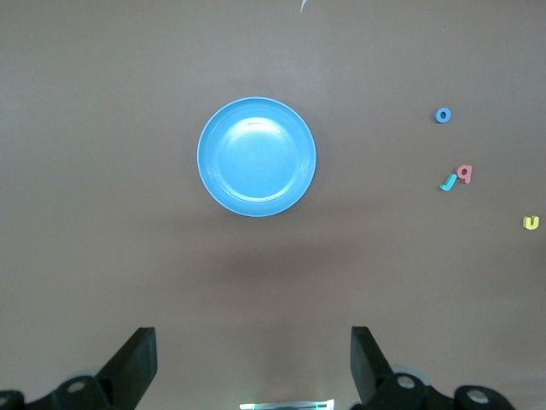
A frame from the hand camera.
the blue plate at [257, 157] depth from viewpoint (centimetres) = 56.6
point [256, 316] depth from viewpoint (centimetres) = 63.7
point [16, 123] depth from viewpoint (centimetres) = 55.2
point [223, 251] depth from viewpoint (centimetres) = 60.8
point [493, 279] depth from viewpoint (centimetres) = 63.2
